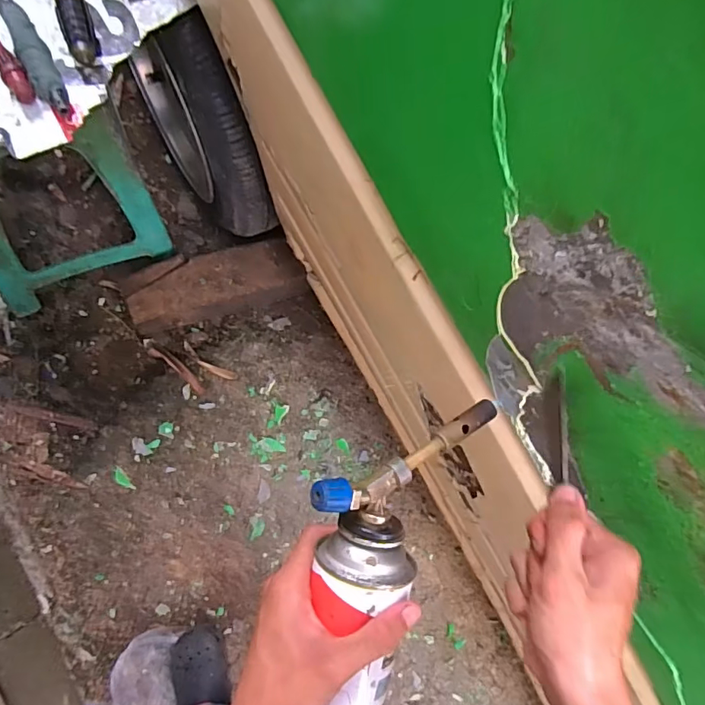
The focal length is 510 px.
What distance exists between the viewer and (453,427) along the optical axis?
0.348 metres

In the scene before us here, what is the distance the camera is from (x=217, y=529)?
38.10 inches

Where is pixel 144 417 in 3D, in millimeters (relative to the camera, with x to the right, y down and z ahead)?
(-414, 133, 980)

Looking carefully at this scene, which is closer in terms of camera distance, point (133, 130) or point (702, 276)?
point (702, 276)

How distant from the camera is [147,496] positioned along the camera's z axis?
37.38 inches

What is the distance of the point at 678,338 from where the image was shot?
265 mm

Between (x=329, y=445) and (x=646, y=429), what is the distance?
2.612ft

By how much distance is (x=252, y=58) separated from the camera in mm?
538

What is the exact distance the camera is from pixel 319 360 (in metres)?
1.093

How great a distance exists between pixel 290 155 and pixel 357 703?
0.516 m

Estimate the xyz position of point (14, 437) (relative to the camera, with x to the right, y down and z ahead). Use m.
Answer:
(-0.643, 0.164, 0.919)

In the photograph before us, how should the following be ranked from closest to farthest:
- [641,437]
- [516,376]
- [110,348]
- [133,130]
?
[641,437], [516,376], [110,348], [133,130]

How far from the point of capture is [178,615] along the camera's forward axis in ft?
2.977

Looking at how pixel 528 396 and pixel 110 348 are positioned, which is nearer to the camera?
pixel 528 396

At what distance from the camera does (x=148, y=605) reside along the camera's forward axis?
90.4cm

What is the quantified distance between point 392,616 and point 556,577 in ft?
0.313

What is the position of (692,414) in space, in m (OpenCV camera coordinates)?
(0.177, 0.034, 0.277)

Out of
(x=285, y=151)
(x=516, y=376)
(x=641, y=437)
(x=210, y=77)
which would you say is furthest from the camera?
(x=210, y=77)

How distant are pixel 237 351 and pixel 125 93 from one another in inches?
23.59

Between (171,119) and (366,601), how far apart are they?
102.4 cm

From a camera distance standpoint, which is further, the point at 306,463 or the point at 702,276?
the point at 306,463

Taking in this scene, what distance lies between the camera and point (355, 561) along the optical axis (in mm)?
299

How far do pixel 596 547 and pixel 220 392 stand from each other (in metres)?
0.828
